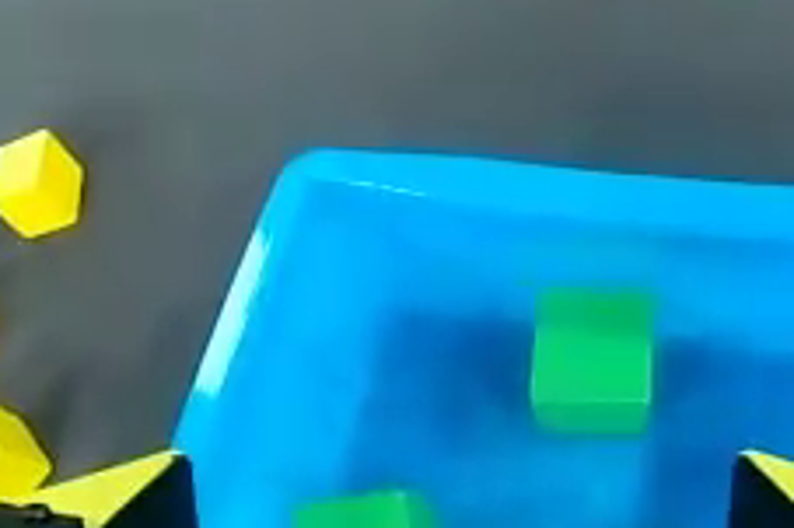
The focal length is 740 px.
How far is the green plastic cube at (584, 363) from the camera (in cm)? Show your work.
Real size ~ 2.9 cm
Endpoints: (533, 363), (652, 363)
Size in pixels = 652 - 533 = 119 px
Depth = focal length * real size / size in pixels = 740 * 2.9 / 119 = 18.0 cm
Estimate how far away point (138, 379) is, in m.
0.235
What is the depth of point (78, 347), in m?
0.245
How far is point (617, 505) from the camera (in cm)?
18.6
